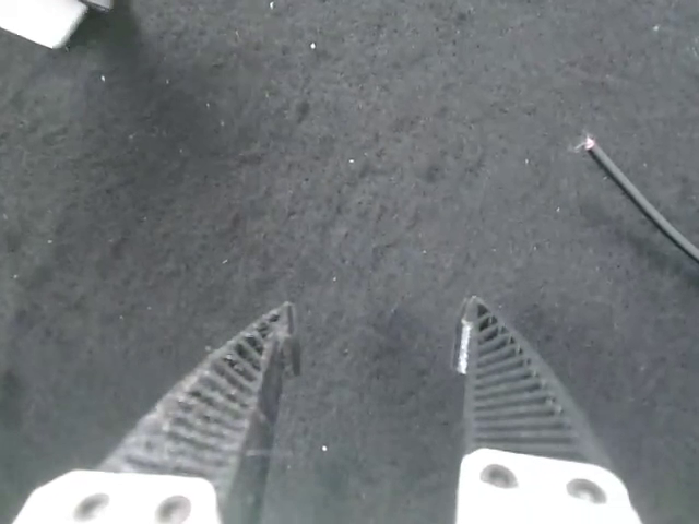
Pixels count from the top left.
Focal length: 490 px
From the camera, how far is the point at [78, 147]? 172 millimeters
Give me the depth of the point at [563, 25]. 176 millimeters
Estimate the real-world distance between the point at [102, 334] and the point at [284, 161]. 82 millimeters
